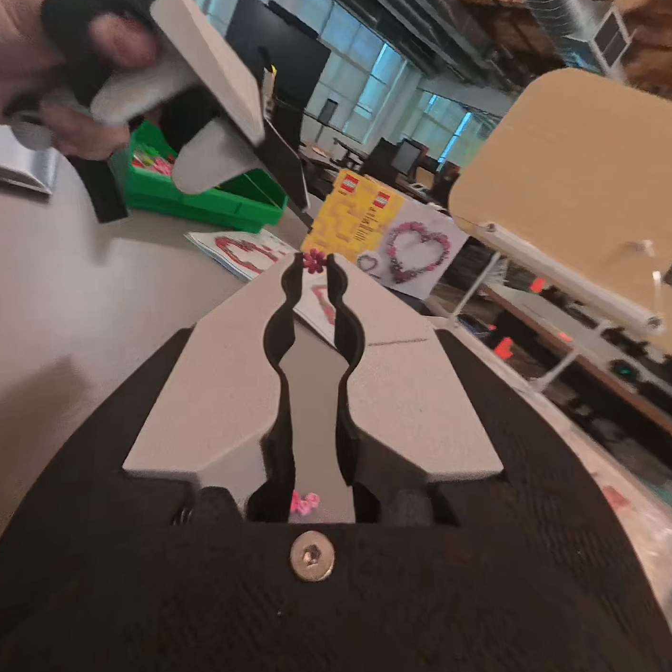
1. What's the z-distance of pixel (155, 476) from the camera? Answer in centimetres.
approximately 6.6cm
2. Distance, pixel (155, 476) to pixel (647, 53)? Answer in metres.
approximately 6.669m
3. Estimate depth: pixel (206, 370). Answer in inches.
approximately 3.3in
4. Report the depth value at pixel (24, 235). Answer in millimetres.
approximately 289mm
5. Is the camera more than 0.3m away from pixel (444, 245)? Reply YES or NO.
YES
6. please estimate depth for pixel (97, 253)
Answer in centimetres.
approximately 31.8cm
